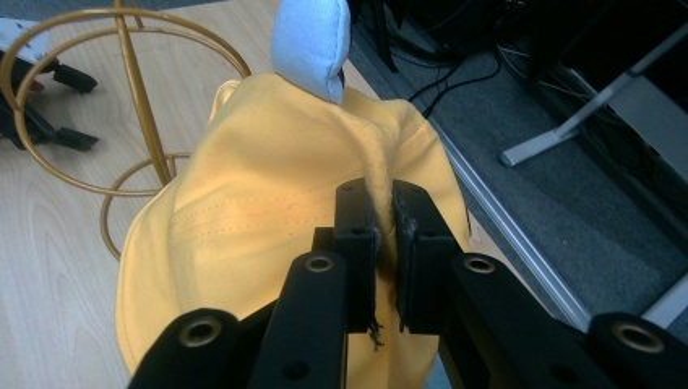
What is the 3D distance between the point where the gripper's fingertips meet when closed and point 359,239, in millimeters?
36

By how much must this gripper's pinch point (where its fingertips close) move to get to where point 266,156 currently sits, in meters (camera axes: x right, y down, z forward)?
(-0.037, -0.021, 0.019)

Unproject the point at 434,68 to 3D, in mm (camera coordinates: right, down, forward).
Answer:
(414, -572, 1607)

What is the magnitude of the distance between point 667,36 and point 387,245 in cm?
160.7

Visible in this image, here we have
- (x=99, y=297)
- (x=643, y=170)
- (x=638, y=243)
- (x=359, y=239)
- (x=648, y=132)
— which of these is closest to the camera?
(x=359, y=239)

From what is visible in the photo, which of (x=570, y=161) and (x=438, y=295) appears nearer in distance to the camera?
(x=438, y=295)

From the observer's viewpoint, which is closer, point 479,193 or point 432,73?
point 479,193

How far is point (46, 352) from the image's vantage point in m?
0.322

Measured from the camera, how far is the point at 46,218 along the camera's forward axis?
0.375m

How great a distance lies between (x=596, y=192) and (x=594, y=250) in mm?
292

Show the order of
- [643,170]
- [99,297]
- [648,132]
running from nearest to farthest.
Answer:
[99,297] → [648,132] → [643,170]

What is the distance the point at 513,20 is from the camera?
1686mm

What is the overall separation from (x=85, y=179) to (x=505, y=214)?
1271 millimetres

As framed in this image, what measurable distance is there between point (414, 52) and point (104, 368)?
1.617 metres

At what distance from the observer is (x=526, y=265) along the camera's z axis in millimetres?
1220

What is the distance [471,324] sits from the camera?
0.062m

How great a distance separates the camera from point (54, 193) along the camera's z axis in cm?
38.9

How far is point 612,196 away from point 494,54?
864mm

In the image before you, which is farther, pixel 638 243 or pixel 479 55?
pixel 479 55

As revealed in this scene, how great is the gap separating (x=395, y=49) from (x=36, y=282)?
1561mm

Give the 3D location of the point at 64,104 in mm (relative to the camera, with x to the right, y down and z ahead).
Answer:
(-356, -114, 446)

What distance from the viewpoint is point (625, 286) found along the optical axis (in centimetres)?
128.0

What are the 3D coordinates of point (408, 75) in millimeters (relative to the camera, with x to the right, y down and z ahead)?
(284, -522, 1546)

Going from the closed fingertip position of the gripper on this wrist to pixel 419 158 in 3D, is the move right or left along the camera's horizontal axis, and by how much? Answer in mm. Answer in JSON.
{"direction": "right", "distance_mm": 24}

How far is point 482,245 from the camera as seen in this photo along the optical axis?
19.30 inches

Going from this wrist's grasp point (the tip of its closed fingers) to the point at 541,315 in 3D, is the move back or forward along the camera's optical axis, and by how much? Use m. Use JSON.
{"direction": "back", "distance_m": 0.054}

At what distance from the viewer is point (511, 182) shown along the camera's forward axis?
54.40 inches
